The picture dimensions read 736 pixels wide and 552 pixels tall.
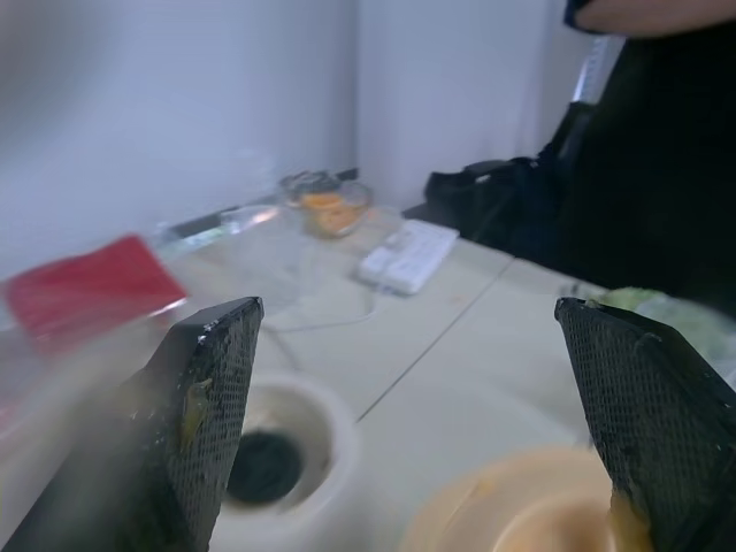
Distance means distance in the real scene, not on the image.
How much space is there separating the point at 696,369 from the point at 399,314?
1.650ft

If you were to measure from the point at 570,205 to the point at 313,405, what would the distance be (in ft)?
2.21

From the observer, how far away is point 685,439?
6.2 cm

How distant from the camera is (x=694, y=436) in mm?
61

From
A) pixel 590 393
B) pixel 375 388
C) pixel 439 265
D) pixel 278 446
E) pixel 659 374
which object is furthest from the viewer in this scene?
pixel 439 265

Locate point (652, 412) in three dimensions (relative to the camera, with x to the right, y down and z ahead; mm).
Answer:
(44, 21, 69)

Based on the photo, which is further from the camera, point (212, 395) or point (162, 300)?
point (162, 300)

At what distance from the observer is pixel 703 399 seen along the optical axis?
61 millimetres

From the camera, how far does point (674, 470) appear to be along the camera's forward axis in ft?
0.21

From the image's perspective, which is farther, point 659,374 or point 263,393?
point 263,393

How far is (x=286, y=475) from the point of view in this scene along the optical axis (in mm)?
231

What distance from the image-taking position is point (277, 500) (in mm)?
211

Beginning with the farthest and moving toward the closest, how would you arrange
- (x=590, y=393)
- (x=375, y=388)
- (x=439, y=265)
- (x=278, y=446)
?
(x=439, y=265) > (x=375, y=388) > (x=278, y=446) > (x=590, y=393)

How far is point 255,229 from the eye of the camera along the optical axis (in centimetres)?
57.7

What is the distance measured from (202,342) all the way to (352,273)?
57.1 centimetres

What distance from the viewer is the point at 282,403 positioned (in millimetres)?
268

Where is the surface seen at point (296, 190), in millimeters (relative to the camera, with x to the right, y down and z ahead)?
(-114, -141, 749)

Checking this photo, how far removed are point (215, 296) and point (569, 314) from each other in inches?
20.41

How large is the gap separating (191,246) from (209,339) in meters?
0.56

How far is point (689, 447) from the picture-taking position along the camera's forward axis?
6.2cm

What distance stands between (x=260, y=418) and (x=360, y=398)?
19.3cm

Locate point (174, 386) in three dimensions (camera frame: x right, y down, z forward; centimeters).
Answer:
(-2.6, 1.5, 6.1)

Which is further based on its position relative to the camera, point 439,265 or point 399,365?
point 439,265
